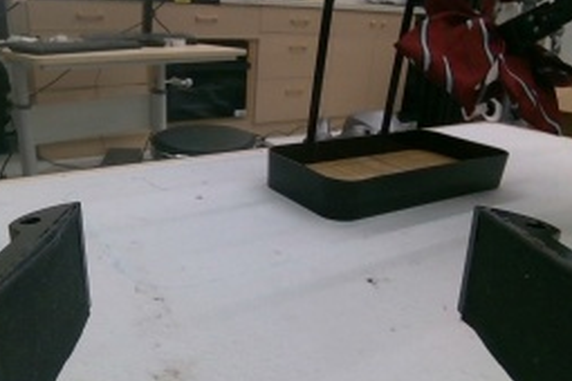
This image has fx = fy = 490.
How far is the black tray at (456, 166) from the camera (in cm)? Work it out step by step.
True span ≈ 20.1 cm
Edges: (270, 187), (506, 161)
Apparent span = √((506 − 270)² + (187 − 161)²) = 237 px
Distance = focal length × true span / apparent span = 490 × 20.1 / 237 = 41.6 cm
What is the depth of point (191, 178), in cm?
41.5
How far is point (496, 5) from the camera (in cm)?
38.4
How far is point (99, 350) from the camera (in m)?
0.206
